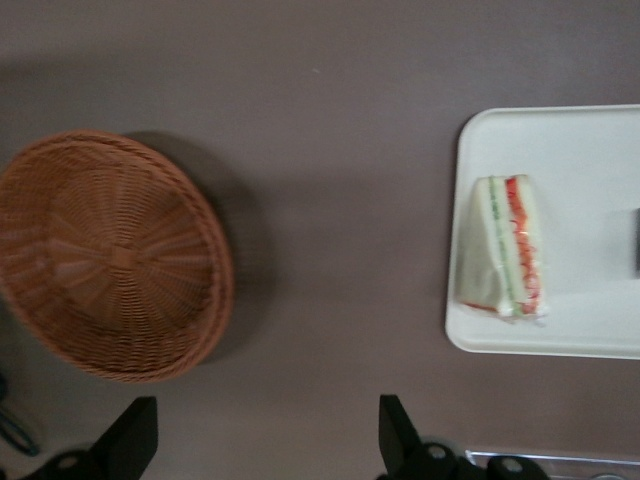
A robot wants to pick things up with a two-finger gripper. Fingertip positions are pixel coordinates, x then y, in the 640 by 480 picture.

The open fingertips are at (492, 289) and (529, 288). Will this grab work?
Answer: No

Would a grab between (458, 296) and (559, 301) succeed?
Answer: Yes

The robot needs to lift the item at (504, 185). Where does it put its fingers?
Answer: [[469, 316], [554, 281]]

